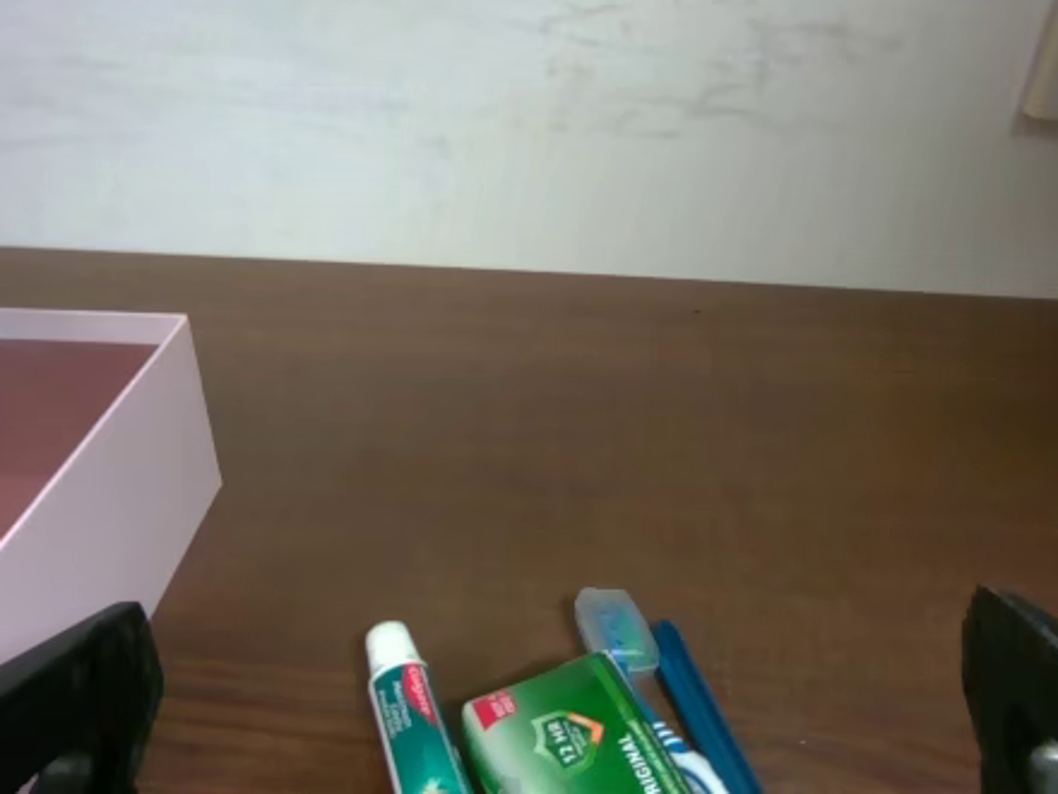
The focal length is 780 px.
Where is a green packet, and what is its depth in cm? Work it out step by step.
Location: (556, 732)
Endpoints: (465, 724), (648, 724)
Apparent size = 648 - 465 = 183 px
Physical size ≈ 5.8 cm
Depth = focal length * physical size / apparent size = 780 * 5.8 / 183 = 24.7 cm
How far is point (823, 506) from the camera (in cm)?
39.0
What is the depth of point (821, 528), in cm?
37.7
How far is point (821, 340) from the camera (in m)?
0.552
